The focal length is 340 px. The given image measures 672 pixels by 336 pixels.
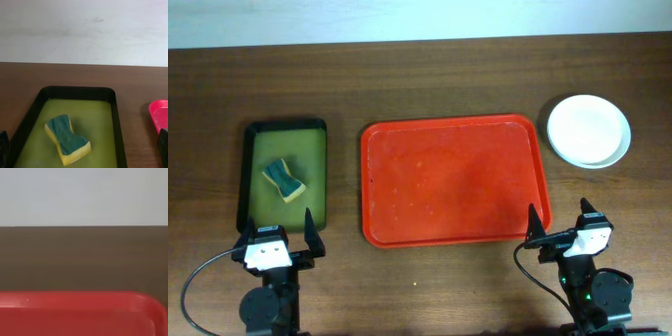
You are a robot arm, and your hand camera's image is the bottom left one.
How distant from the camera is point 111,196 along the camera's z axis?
603mm

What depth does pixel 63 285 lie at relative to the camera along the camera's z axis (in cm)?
46.1

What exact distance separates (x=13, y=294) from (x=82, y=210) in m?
0.25

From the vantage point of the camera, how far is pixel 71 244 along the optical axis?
0.57m

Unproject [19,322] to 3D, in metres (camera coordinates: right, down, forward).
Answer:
(-0.073, 0.081, 0.392)

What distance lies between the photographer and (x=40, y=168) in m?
0.60

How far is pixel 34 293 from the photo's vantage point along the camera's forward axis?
0.42 m

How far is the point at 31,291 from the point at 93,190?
0.25 m

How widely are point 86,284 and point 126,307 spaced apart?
0.265 feet

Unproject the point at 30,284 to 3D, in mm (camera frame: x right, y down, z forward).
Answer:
(-71, 44, 468)

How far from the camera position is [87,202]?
24.28 inches

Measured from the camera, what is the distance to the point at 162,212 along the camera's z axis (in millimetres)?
600

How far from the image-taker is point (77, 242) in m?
0.58

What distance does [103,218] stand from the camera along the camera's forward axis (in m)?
0.62

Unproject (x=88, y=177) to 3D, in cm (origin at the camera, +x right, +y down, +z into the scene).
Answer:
(0.9, -12.8, 59.5)
